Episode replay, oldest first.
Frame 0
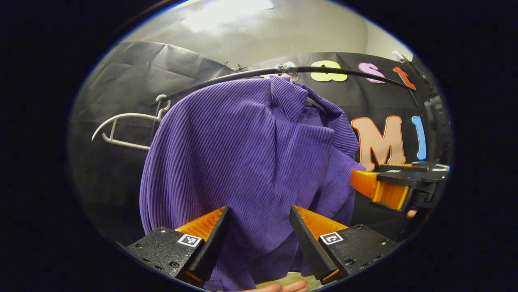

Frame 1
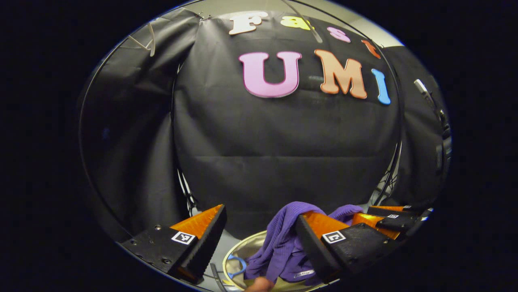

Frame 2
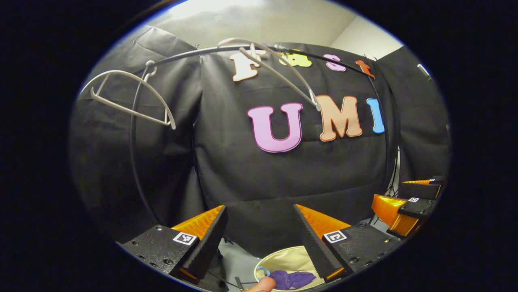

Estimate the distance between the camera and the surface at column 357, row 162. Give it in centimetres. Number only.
59.7

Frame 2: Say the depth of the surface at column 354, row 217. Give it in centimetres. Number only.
53.9

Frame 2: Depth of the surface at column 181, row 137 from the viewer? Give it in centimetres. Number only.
55.2

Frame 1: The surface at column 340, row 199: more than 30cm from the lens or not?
Yes

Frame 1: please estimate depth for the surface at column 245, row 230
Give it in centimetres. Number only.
63.7

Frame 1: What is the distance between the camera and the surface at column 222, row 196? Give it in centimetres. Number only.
57.5

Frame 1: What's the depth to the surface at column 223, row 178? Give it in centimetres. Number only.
55.5

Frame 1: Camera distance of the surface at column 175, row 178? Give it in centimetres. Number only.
52.3

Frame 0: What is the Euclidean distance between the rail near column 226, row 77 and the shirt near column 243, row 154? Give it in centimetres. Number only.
23.4

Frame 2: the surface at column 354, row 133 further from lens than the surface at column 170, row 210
Yes

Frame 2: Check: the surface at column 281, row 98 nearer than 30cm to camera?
No

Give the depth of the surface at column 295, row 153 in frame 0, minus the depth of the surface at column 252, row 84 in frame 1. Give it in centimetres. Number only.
-35.6

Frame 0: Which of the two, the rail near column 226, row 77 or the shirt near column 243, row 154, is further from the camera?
rail

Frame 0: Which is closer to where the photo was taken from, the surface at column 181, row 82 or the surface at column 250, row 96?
surface at column 250, row 96

